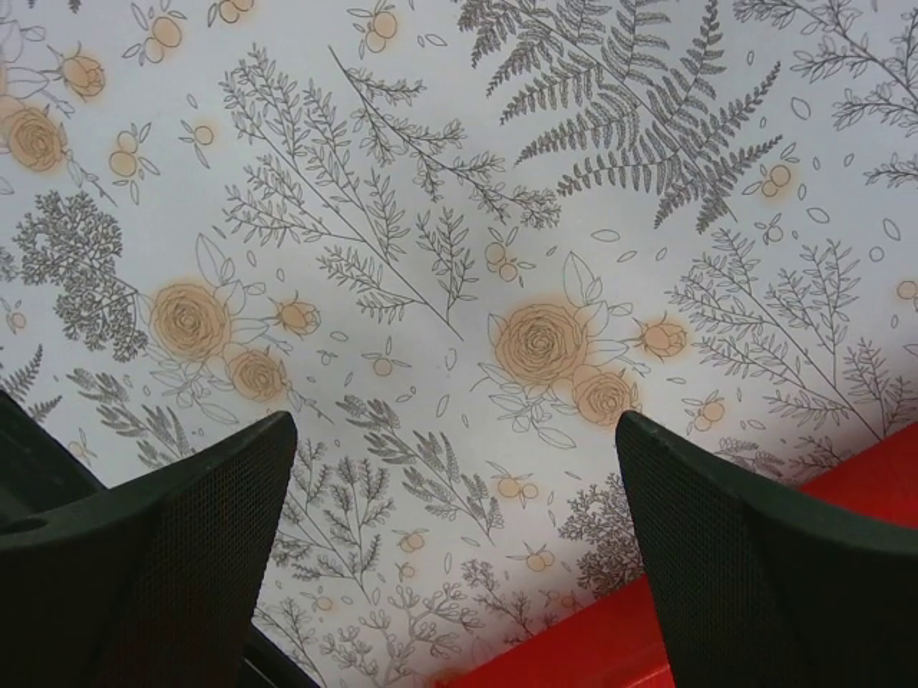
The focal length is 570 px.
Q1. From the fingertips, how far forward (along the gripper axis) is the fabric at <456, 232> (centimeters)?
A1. Roughly 12.2 centimeters.

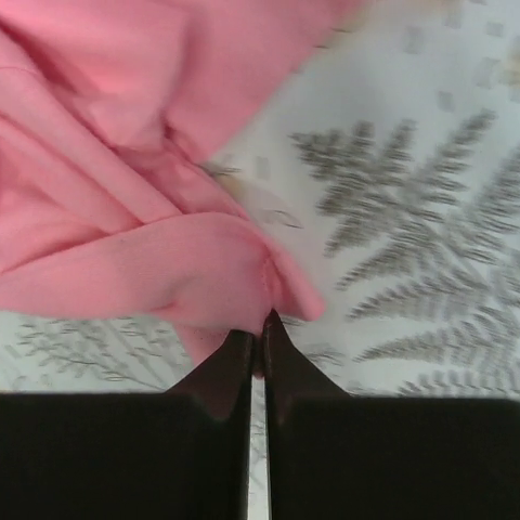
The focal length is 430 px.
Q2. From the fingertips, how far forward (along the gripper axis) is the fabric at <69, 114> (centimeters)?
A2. Roughly 3.2 centimeters.

